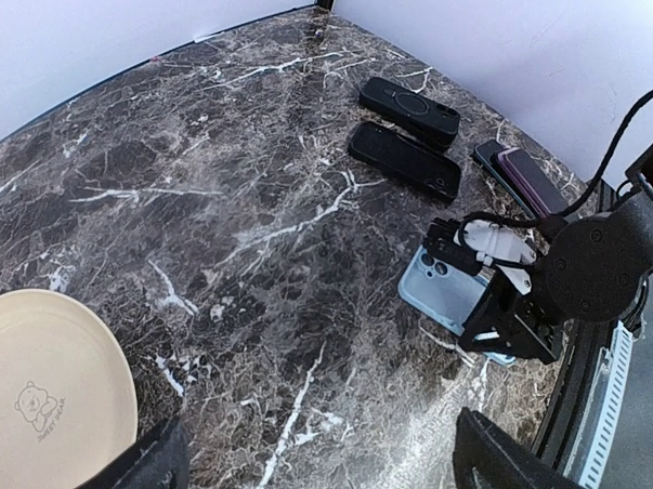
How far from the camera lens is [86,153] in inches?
14.31

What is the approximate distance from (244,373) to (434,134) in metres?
0.397

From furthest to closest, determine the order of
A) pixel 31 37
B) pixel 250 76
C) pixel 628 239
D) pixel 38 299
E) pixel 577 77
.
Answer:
pixel 577 77 → pixel 250 76 → pixel 31 37 → pixel 38 299 → pixel 628 239

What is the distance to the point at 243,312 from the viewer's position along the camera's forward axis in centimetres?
31.8

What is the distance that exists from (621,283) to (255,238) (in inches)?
12.31

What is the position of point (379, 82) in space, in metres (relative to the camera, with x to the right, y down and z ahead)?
(0.082, -0.245, 0.525)

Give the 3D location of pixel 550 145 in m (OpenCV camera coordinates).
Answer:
(0.466, -0.203, 0.657)

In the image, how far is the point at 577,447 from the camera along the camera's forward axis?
12.16 inches

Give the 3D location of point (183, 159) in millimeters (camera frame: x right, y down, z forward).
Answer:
(-161, -96, 391)

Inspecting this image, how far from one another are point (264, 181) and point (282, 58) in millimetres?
273

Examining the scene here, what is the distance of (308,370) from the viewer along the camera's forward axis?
0.304 meters

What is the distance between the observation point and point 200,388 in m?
0.273

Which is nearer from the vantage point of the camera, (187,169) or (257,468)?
(257,468)

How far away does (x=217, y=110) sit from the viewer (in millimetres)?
445

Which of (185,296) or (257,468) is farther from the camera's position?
(185,296)

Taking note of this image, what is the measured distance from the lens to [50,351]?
24.4 centimetres

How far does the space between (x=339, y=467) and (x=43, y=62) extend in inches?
22.92

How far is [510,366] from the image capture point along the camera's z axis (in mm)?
349

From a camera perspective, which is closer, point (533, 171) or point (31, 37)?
point (31, 37)

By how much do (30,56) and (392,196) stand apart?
50.7 cm

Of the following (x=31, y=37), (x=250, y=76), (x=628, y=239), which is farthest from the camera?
(x=250, y=76)

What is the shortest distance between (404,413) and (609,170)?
0.670m

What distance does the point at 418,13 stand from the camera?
666 millimetres
